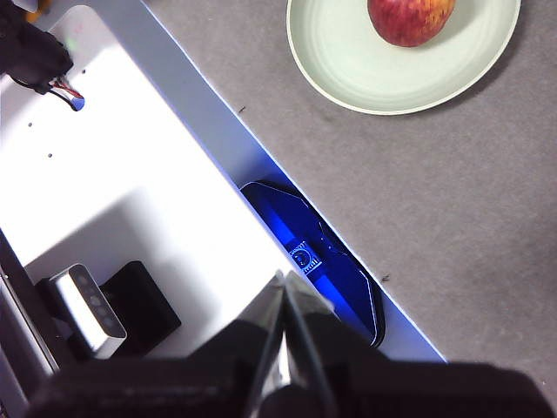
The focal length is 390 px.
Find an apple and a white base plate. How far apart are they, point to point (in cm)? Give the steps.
Apple: pixel (411, 19), depth ≈ 31.5 cm
White base plate: pixel (113, 174), depth ≈ 42.6 cm
Offset in the image plane ≈ 30.8 cm
Depth offset = 42.6 − 31.5 = 11.1 cm
Distance = √(offset in the image plane² + depth offset²) = √(30.8² + 11.1²) = 32.7 cm
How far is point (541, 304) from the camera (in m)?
0.32
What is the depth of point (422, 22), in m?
0.32
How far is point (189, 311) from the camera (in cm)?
39.1
